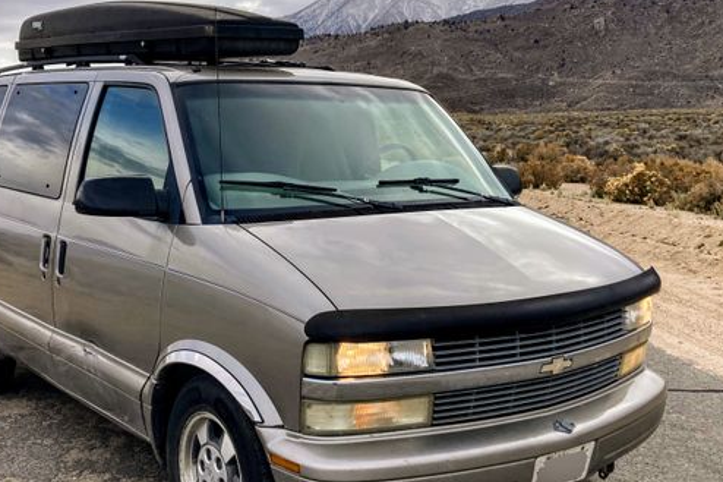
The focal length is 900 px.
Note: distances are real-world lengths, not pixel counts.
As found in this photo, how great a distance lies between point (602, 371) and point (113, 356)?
2.13m

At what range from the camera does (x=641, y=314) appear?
3.81 m

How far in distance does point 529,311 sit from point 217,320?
3.74 ft

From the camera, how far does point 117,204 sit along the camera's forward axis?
3.64 metres

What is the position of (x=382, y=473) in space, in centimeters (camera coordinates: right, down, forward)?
(7, 77, 297)

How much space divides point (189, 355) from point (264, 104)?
131 cm

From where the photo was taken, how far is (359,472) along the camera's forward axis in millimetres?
2959

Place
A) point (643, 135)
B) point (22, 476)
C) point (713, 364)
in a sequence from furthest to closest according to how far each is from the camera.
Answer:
point (643, 135)
point (713, 364)
point (22, 476)

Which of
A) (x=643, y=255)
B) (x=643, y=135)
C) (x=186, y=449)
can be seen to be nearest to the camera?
(x=186, y=449)

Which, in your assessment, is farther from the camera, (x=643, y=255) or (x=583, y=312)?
(x=643, y=255)

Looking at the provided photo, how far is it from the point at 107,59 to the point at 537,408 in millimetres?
2948

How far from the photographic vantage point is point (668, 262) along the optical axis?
11.7 meters

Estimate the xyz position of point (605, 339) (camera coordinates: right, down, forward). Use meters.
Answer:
(0.95, 0.39, 3.57)

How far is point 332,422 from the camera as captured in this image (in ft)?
9.88

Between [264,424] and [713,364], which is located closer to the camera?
[264,424]

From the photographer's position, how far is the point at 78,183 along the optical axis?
4423 millimetres

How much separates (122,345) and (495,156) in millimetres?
24976

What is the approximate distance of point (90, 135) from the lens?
4450 millimetres

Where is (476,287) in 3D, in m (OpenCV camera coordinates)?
(0.41, 0.17, 3.22)

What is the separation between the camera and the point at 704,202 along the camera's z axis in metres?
15.8

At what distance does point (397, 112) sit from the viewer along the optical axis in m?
4.74

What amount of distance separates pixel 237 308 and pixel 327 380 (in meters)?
0.49
